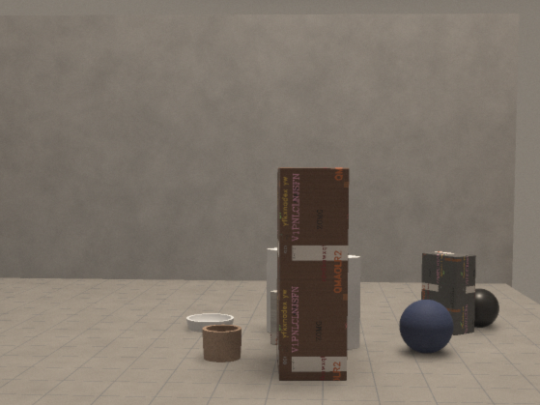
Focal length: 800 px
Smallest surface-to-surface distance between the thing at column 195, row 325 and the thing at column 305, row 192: 15.4 centimetres
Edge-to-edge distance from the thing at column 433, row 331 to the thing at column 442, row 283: 8.9 centimetres
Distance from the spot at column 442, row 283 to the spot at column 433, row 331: 16.9 centimetres
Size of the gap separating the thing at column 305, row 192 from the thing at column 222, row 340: 4.3 centimetres
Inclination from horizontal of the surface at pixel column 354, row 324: 90°
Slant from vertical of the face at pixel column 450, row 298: 0°
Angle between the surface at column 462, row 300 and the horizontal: 90°
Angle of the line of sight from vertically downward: 88°
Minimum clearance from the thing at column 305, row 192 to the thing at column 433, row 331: 8.0 centimetres
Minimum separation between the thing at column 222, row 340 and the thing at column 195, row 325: 12.9 centimetres
